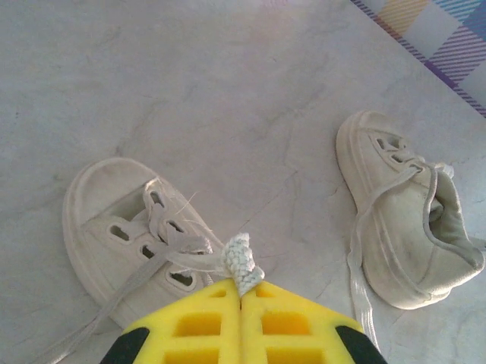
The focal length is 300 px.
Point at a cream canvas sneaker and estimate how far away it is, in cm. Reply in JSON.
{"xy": [412, 244], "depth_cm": 27.4}
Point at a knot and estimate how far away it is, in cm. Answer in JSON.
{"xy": [237, 257], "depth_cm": 9.4}
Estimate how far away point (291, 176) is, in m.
0.356
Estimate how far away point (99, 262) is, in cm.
20.7
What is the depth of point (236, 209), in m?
0.310
